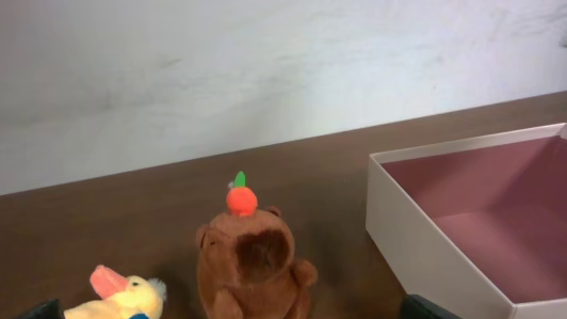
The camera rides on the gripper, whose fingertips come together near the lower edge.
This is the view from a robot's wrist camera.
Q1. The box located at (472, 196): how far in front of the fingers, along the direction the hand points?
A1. 10.0 inches.

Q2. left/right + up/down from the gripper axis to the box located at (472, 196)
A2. 9.9 inches to the right / 3.6 inches down.

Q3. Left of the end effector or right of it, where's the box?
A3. Right.

